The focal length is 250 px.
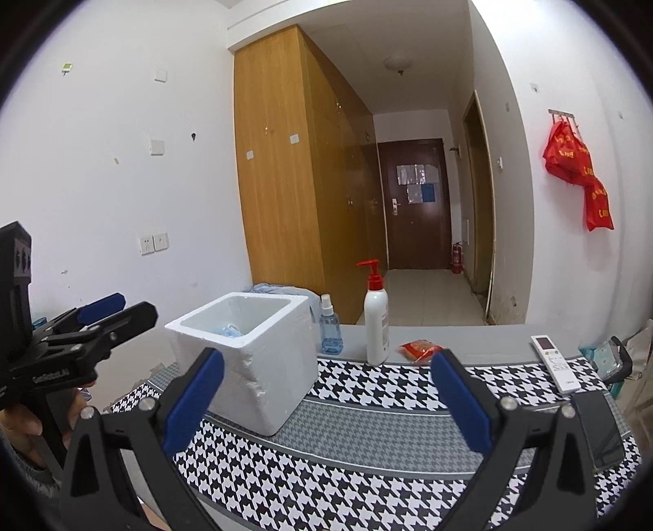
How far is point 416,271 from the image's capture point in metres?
3.727

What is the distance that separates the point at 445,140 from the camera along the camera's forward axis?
3.070 metres

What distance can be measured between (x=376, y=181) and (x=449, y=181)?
1139mm

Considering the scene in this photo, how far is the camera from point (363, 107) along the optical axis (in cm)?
279.8

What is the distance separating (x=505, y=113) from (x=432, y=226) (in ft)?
8.622

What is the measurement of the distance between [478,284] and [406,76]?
100.14 inches

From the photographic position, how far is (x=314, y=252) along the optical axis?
1587 mm

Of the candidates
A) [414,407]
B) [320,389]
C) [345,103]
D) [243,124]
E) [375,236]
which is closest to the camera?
[414,407]

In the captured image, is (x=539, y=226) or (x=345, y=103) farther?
(x=345, y=103)

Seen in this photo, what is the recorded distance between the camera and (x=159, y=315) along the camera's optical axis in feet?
3.589

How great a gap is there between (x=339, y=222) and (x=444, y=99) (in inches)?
105.27

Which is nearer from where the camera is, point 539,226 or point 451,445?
point 451,445

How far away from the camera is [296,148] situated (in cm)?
142.2

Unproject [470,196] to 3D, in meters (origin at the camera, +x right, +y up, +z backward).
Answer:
(1.703, 0.970, -2.506)

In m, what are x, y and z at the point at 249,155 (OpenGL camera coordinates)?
(-0.543, 0.862, -1.552)

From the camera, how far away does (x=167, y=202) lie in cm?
112.0

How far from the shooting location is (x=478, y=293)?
250.4cm
